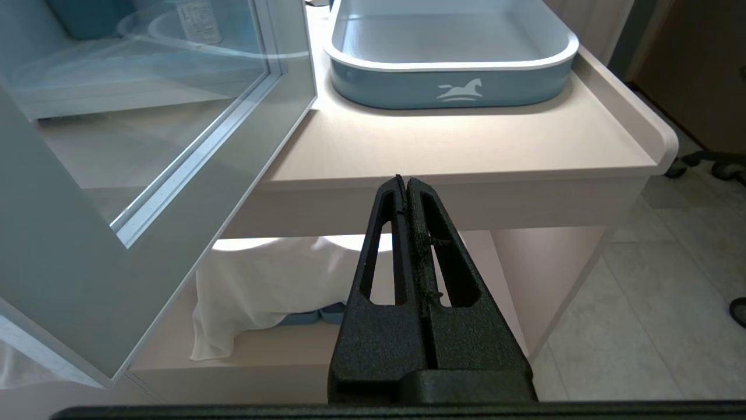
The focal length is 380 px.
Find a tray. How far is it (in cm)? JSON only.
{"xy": [426, 53], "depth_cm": 61.1}
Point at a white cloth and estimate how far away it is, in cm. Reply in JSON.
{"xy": [278, 279], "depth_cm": 70.5}
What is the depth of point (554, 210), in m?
0.453
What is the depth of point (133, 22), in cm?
56.3
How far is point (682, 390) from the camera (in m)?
1.093
